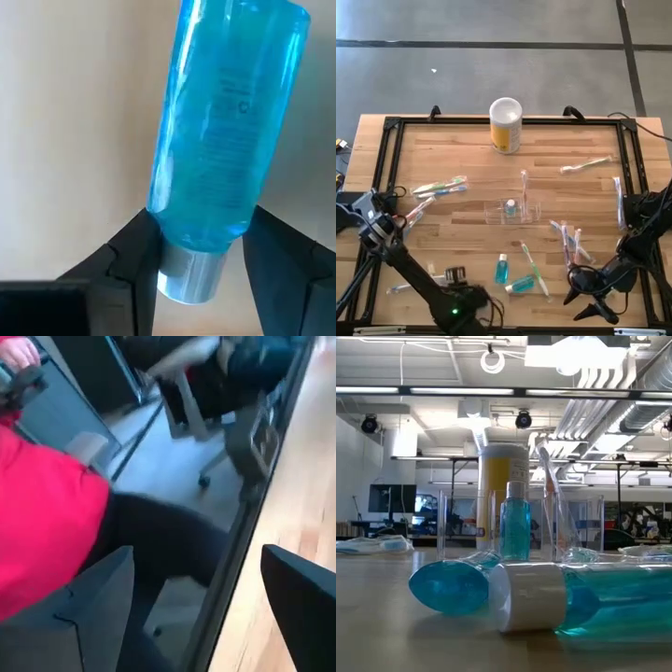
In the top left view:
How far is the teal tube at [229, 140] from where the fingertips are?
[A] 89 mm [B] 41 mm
B
